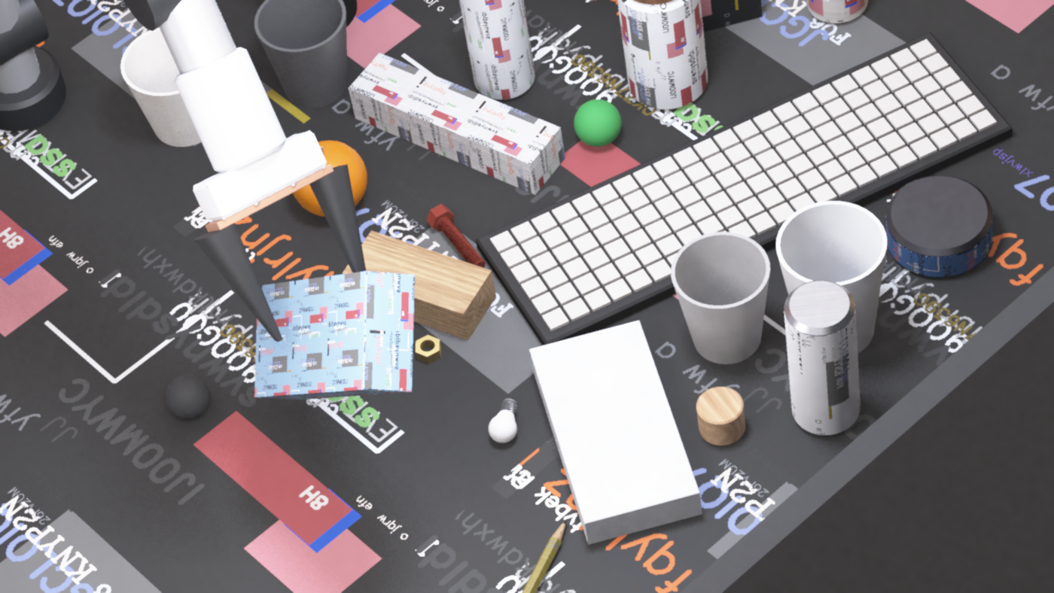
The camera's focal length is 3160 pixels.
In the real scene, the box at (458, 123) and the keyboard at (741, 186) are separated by 0.24 metres, point to point.
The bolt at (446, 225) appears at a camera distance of 2.61 metres.
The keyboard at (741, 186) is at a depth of 2.59 metres.
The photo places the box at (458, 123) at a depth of 2.64 metres.
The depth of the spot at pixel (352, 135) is 2.70 metres.
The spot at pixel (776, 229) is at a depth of 2.56 metres.
